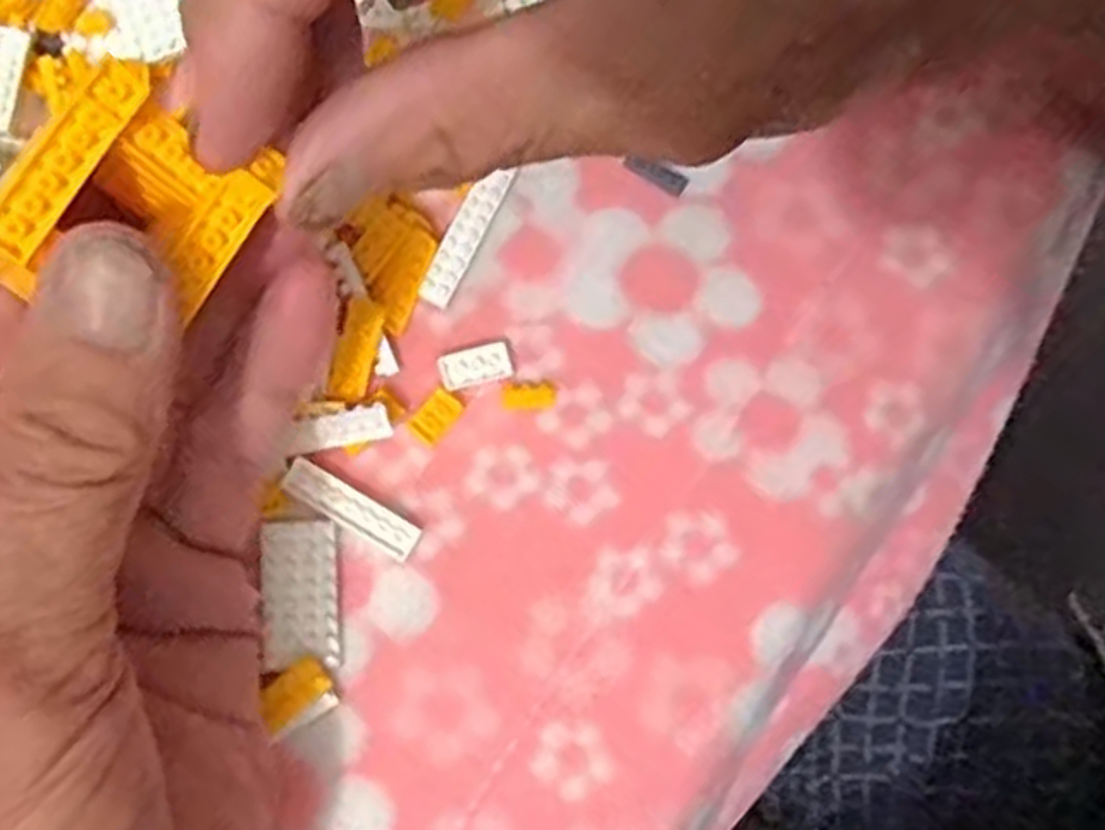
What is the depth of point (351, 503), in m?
0.24
